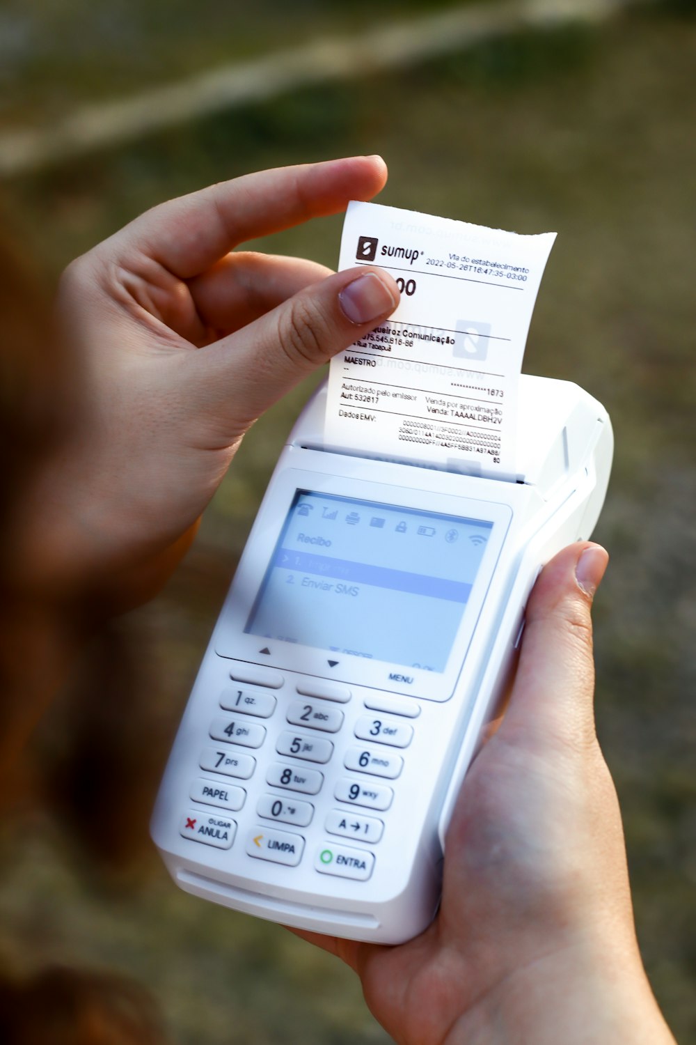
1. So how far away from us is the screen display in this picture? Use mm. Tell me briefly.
The estimated depth of the screen display from the camera is 486 mm.
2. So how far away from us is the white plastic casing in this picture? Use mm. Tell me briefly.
The estimated depth of the white plastic casing from the camera is 459 mm.
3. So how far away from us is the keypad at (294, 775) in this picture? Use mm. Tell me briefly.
The estimated depth of the keypad at (294, 775) from the camera is 463 mm.
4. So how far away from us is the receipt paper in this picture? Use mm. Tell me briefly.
The estimated depth of the receipt paper from the camera is 480 mm.
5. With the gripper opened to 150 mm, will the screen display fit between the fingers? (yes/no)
Yes
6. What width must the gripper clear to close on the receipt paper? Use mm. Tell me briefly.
The receipt paper measures 53 mm across.
